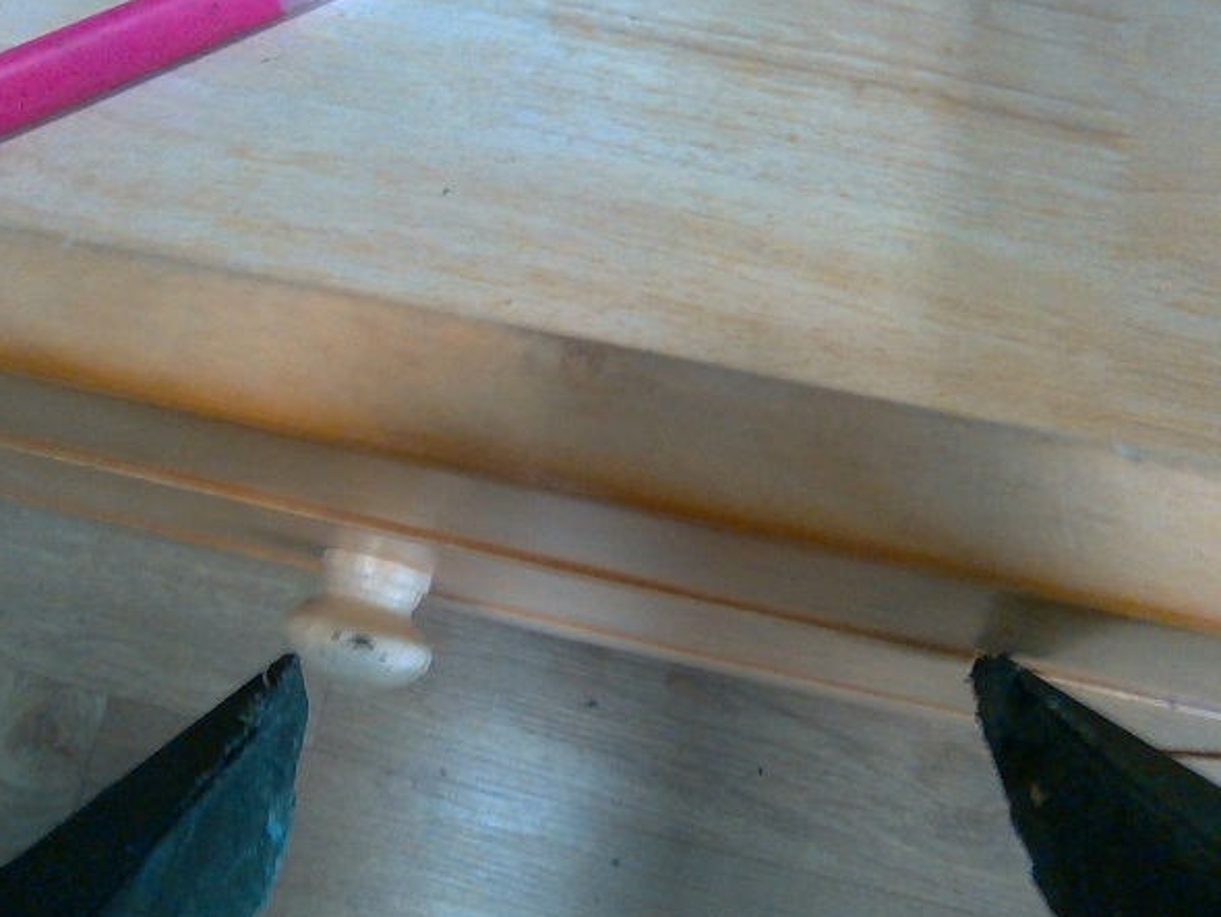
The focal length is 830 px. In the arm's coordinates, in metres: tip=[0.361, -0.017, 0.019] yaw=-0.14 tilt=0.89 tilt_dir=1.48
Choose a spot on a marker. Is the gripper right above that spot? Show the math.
Marker: pixel (106, 52)
Going straight down, the gripper lands at: (608, 768)
Offset right in the image: about -0.117 m
Offset up in the image: about 0.145 m
Image right, in the arm's axes = (cos(yaw), sin(yaw)) = (cos(-0.14), sin(-0.14)) = (0.990, -0.140)
Image up, in the arm's axes = (-sin(yaw), cos(yaw)) = (0.140, 0.990)
Move = offset right * image right + offset up * image up = -0.117 * (0.990, -0.140) + 0.145 * (0.140, 0.990) = (-0.096, 0.160) m
New position = tip + move = (0.361, -0.017) + (-0.096, 0.160) = (0.265, 0.143) m
Distance to move = sqrt((-0.096)^2 + 0.160^2) = 0.187 m
Lined up (within 0.02 m)? 0.187 >= 0.02, so no
